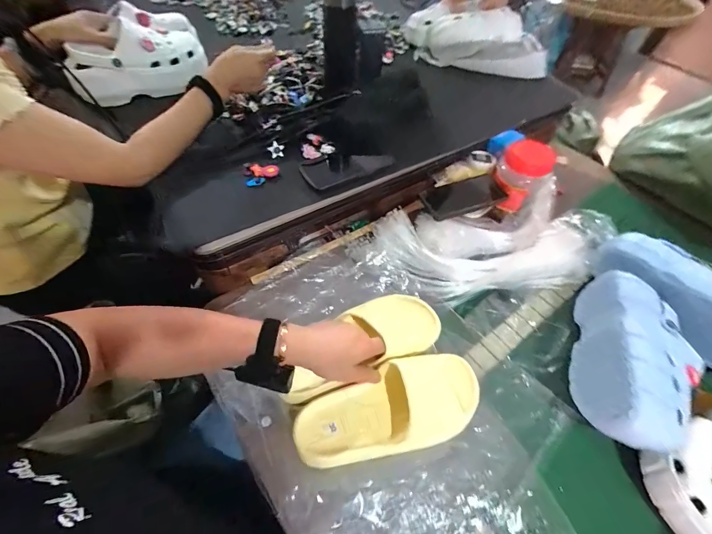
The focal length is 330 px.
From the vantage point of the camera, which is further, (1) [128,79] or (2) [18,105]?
(1) [128,79]

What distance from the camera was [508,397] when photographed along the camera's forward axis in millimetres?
459

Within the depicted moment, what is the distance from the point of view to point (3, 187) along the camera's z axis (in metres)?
0.487

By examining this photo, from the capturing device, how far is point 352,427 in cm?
42.2

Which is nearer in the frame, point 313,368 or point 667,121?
point 313,368

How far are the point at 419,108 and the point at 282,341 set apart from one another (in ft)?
1.975

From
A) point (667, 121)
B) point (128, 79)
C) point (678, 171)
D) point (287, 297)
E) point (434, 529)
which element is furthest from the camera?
point (667, 121)

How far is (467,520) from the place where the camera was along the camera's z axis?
0.384 m

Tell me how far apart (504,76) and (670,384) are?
81.6 cm

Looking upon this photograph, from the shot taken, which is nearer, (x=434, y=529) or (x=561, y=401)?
(x=434, y=529)

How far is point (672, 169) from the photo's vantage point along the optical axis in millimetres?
712

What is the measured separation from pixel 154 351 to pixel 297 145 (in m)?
0.429

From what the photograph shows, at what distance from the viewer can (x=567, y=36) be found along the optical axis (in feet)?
6.794

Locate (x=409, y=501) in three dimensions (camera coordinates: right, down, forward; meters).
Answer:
(0.063, 0.277, 0.393)

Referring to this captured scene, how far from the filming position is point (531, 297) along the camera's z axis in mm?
572

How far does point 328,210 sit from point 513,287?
0.346 meters

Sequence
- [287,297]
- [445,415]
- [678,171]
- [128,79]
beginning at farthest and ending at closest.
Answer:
[678,171] > [128,79] > [287,297] > [445,415]

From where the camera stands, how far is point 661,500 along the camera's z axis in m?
0.397

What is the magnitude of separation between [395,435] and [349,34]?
0.736 metres

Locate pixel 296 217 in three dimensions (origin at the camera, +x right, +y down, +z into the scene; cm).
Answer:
(-9.7, -8.2, 54.4)

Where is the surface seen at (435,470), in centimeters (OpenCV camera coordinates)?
(9.9, 25.2, 41.0)

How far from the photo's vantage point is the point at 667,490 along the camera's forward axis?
392mm

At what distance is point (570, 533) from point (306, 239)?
1.732ft
